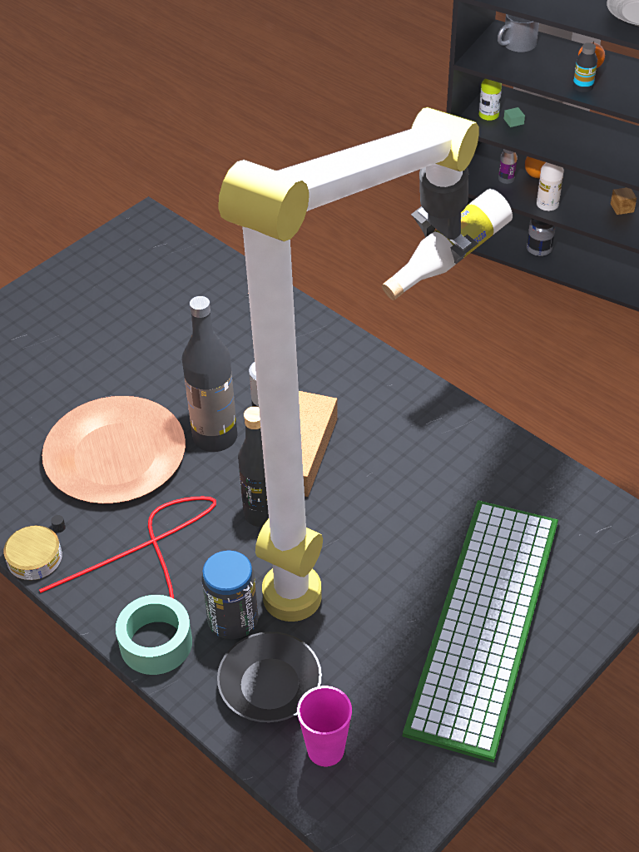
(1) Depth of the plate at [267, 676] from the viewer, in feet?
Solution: Around 6.2 ft.
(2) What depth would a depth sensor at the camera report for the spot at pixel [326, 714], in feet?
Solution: Around 5.9 ft.
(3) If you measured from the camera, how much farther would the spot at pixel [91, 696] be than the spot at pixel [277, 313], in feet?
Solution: Around 3.9 ft.
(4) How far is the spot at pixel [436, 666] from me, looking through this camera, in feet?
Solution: Around 6.1 ft.
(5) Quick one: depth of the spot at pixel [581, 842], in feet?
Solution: Around 8.0 ft.
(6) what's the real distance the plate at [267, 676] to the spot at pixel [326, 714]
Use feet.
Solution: Around 0.4 ft.
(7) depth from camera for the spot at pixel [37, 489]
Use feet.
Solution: Around 7.0 ft.
